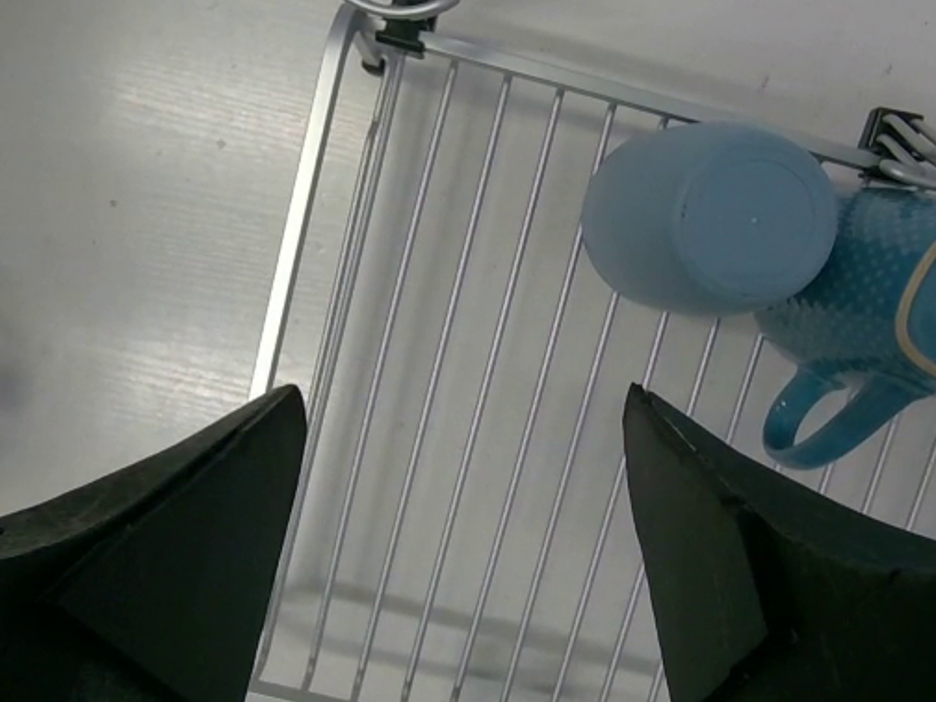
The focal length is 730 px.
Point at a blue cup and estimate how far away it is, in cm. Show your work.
Pixel: (708, 218)
Edge pixels: (709, 123), (709, 314)
Size in the image = 314 - 123 = 191 px
Actual size ≈ 6.2 cm
Distance = focal length * actual size / size in the image = 730 * 6.2 / 191 = 23.7 cm
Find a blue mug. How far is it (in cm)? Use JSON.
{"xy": [931, 299], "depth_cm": 22.3}
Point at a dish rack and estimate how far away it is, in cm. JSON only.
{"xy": [461, 574], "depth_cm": 39.2}
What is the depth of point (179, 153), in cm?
36.6
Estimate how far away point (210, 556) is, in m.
0.10
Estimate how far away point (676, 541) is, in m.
0.11
